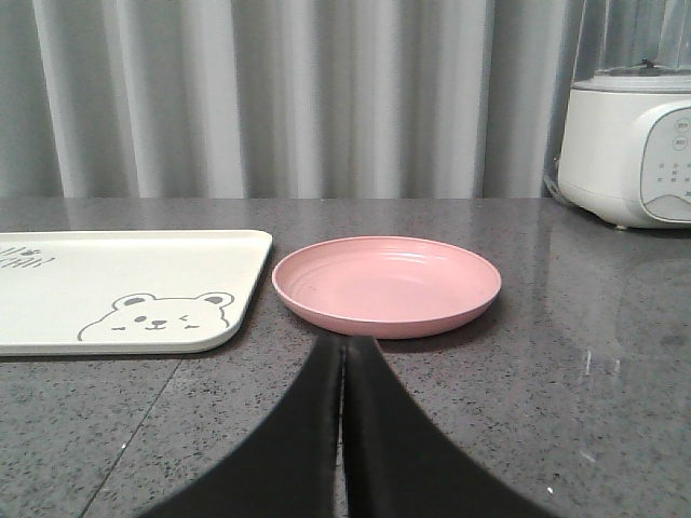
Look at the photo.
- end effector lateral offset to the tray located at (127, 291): Left by 19.5 cm
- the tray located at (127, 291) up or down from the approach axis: Down
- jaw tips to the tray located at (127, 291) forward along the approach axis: 34.4 cm
